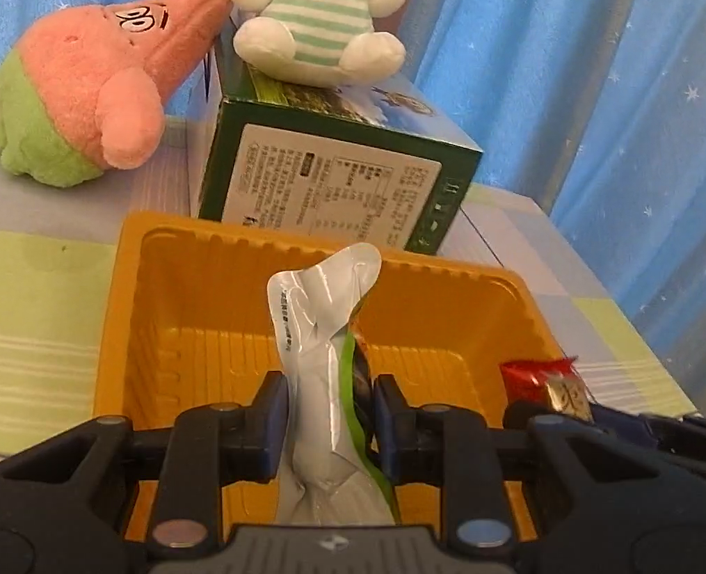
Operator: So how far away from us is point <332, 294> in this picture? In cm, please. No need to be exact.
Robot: 15 cm.
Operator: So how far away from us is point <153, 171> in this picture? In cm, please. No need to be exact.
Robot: 44 cm.
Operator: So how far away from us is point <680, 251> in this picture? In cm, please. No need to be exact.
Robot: 86 cm.
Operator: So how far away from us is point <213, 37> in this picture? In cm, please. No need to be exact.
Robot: 41 cm.
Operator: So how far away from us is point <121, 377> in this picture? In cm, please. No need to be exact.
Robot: 20 cm.
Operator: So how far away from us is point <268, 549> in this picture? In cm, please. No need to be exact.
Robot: 6 cm.
